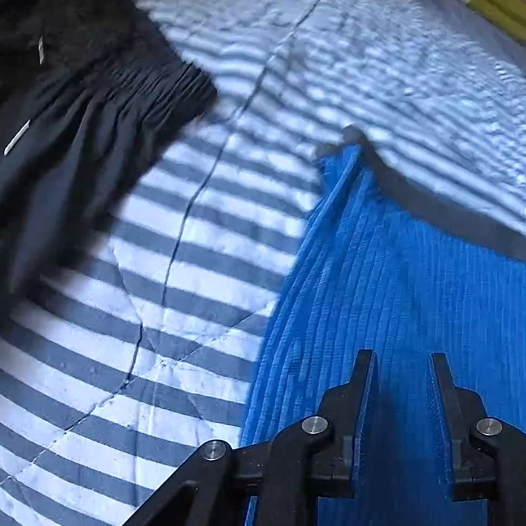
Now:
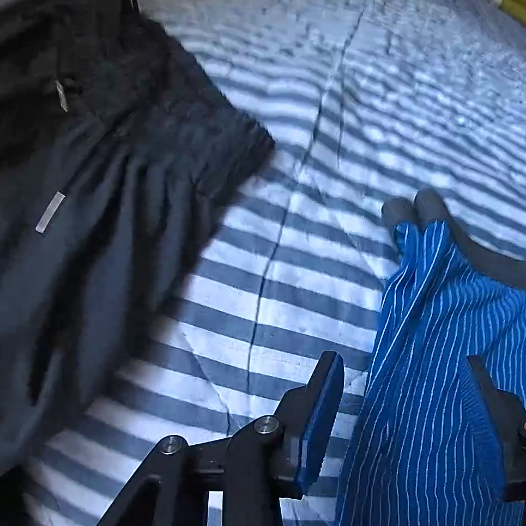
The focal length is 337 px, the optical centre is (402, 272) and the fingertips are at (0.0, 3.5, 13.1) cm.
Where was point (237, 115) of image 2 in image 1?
[186, 65]
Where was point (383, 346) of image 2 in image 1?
[299, 267]
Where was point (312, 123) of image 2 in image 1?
[255, 78]
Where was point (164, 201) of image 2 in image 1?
[113, 131]
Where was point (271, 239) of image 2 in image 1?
[205, 170]
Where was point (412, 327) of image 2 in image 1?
[330, 251]
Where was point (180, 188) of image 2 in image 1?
[128, 120]
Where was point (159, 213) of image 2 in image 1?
[108, 140]
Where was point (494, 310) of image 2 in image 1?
[421, 250]
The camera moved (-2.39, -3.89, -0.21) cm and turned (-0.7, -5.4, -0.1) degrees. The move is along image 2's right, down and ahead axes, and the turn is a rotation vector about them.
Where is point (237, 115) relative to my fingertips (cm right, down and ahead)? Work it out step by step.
Match in image 1: (186, 65)
Lens distortion: too large to triangulate
Depth by eye ≈ 14.9 cm
Right of the camera ≈ -8.7 cm
Down from the camera ≈ -8.3 cm
Offset = (right, down, depth) - fingertips = (-8.7, -8.3, 14.9) - (0.0, 3.5, 13.1) = (-8.7, -11.8, 1.8) cm
If I closed now, would that point be between the fingertips? no
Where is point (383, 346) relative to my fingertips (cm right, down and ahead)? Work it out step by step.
Match in image 1: (299, 267)
Lens distortion: small
Without the rotation = (299, 267) rotated by (0.7, 5.4, 0.1) degrees = (333, 263)
Shift in y = 263 - 346 = -83 px
Pixels from centre = 263 - 272 = -9 px
Depth = (focal length · move down - pixels from centre · move ahead) / shift = (337 · (-3.89) - (-9) · (-0.21)) / (-83) = (-1310.93 - 1.89) / (-83) = -1312.82 / (-83) = 15.8 cm
Right of the camera = (x - centre x) · depth / focal length = (383 - 402) · 15.8 / 337 = -0.9 cm
Down from the camera = (y - centre y) · depth / focal length = (346 - 272) · 15.8 / 337 = 3.5 cm
Offset = (right, down, depth) - fingertips = (-0.9, 3.5, 15.8) - (0.0, 3.5, 13.1) = (-0.9, 0.0, 2.7) cm
If I closed now, would that point be between the fingertips? no
